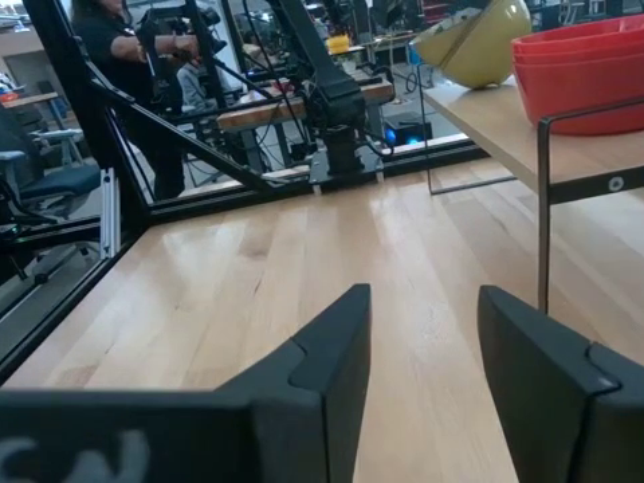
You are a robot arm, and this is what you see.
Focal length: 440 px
1. Must the jaws be moved left so they line up with the bowl at (x=561, y=87)? (Y/N)
N
2. What vertical jog, in the gripper's own frame, puts the fingertips in line with the bowl at (x=561, y=87)? Use a full sentence.
In the tool frame, the up-or-down offset from the tool line to the bowl at (x=561, y=87) is 0.052 m up.
3. How far forward must the end effector still travel before its fingertips draw level with the bowl at (x=561, y=87)? Use a full sentence.
Projected onto the approach axis, the distance from the fingertips to the bowl at (x=561, y=87) comes to 0.185 m.
